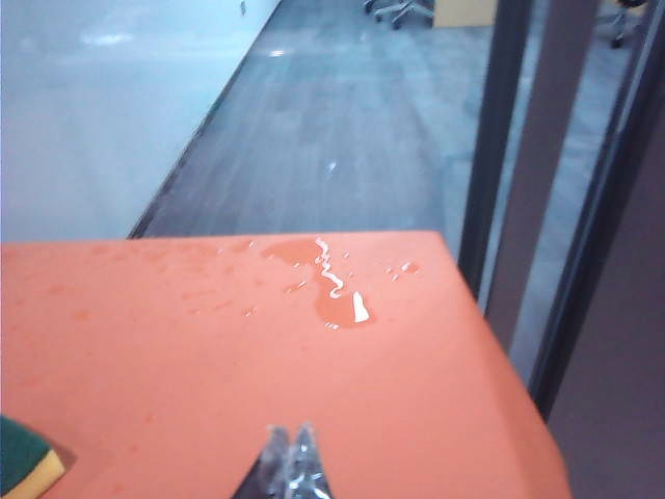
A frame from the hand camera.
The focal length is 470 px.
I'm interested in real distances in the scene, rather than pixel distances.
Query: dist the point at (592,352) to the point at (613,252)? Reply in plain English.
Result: Estimated: 5.3 inches.
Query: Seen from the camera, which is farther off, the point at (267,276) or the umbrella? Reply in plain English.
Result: I don't see the umbrella anywhere in the frame.
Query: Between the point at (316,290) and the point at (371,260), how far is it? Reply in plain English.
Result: It comes to 2.7 inches.
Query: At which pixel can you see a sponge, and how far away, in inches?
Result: (27,463), 10.6 inches
